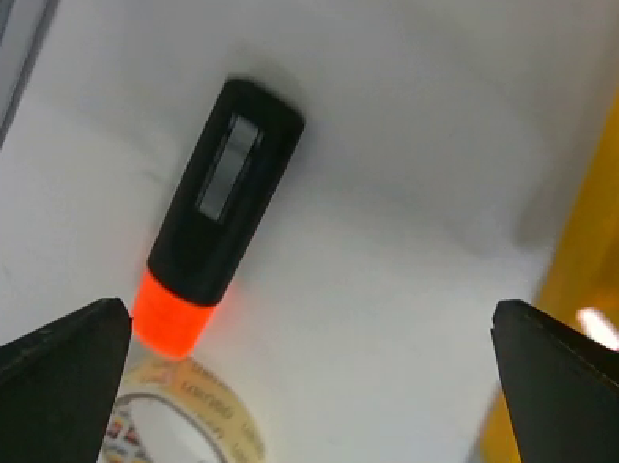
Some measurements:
Prompt: After exchanging the two side halves of this picture, would the left half contain the tape roll?
Response: no

Prompt: Would the test x < width / 2 evaluate to true for the tape roll?
Response: yes

